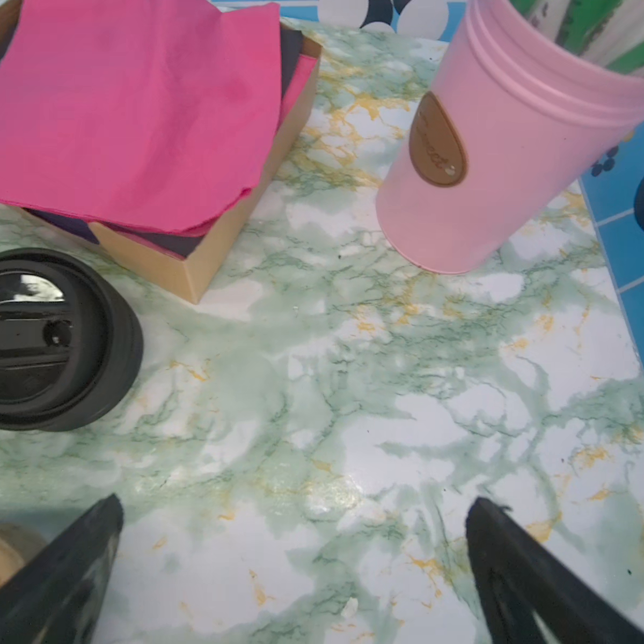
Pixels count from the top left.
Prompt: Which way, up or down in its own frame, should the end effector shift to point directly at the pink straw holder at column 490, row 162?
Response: up

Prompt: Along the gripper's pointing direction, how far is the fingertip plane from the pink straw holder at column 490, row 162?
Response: approx. 14.6 cm

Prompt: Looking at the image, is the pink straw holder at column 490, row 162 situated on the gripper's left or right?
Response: right

